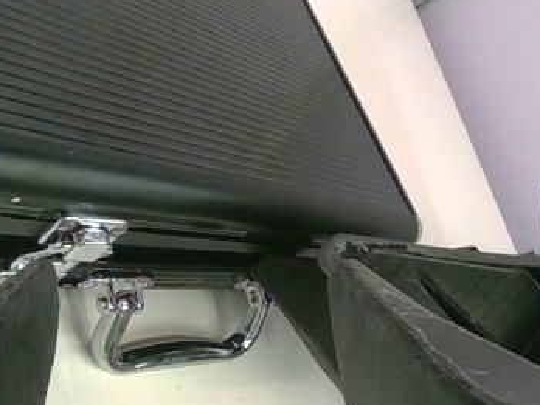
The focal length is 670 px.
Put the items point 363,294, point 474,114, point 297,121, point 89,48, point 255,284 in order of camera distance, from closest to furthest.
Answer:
1. point 363,294
2. point 89,48
3. point 255,284
4. point 297,121
5. point 474,114

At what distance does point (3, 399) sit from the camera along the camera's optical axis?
0.339ft

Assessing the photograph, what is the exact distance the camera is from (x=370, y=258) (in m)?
0.24

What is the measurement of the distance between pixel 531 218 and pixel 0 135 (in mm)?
817

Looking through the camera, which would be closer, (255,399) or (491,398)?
(491,398)

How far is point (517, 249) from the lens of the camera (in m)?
0.90

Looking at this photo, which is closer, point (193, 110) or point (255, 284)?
point (193, 110)

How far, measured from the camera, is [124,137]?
23.0 centimetres

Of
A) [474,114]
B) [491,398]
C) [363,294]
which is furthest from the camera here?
[474,114]

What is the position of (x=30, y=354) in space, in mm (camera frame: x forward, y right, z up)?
(120, -44, -28)

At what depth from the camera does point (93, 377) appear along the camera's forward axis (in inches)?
10.58

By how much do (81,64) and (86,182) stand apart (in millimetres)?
53

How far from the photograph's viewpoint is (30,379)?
0.392 feet

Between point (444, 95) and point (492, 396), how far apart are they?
83.5cm

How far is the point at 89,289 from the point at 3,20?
12.5cm

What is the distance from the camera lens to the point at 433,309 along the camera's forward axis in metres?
0.24

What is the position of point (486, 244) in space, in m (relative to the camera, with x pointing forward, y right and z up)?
(0.749, 0.231, -0.045)

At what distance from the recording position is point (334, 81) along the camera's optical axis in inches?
16.59

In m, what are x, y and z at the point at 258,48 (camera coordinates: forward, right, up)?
(0.361, -0.007, 0.083)

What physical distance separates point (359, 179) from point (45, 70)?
0.665 ft

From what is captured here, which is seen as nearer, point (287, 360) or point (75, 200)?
point (75, 200)

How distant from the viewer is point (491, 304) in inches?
9.65

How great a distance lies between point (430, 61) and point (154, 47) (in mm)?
691
